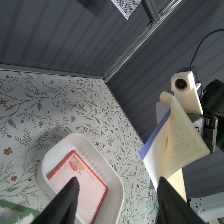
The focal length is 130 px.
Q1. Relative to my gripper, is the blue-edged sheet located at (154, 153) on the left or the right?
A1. right

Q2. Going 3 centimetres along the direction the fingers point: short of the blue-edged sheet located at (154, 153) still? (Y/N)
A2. Y

